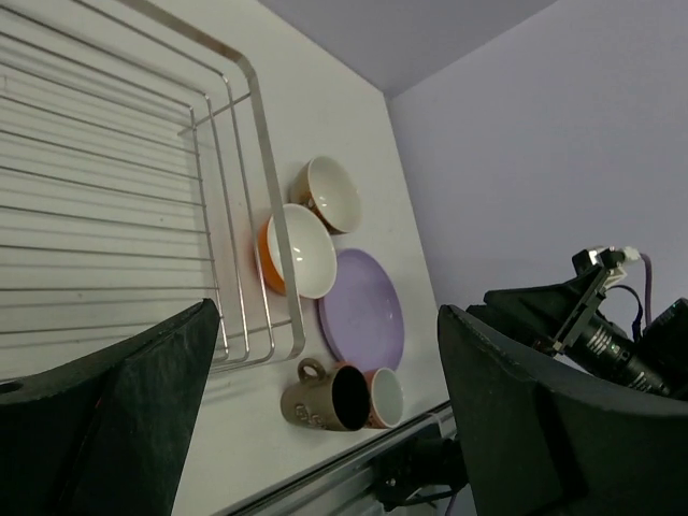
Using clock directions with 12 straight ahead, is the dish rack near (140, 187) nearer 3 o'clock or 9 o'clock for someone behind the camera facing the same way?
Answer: 9 o'clock
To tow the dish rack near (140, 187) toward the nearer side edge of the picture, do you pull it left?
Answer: yes
